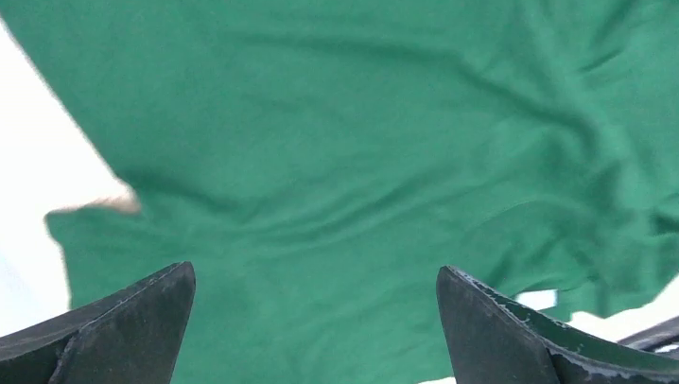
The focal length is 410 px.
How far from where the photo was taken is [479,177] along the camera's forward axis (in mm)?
303

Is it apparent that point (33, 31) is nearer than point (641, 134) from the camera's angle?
Yes

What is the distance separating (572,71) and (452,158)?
108 millimetres

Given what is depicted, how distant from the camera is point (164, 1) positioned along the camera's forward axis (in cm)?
27.5

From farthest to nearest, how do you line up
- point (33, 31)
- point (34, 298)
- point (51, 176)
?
point (34, 298) → point (51, 176) → point (33, 31)

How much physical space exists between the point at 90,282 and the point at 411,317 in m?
0.260

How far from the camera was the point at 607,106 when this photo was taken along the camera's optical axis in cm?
30.9

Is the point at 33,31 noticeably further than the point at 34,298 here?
No

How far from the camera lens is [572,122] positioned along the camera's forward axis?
30.8 centimetres

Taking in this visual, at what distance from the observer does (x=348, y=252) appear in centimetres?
32.2

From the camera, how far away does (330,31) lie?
0.931 feet

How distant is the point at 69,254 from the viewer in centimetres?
30.6

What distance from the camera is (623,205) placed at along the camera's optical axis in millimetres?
294

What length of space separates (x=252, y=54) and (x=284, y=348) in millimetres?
235

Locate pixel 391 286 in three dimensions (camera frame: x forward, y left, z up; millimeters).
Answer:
(330, -43, -77)

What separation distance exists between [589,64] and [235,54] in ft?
0.839

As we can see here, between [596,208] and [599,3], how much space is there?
0.479 feet

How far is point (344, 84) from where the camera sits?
0.964ft

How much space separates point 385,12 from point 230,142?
0.142 metres

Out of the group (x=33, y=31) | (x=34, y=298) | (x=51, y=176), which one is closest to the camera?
(x=33, y=31)

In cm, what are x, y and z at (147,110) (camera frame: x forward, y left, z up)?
(29.1, 13.7, 5.8)

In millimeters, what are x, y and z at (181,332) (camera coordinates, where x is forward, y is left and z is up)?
(134, 53, -47)

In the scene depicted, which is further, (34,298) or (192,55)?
(34,298)
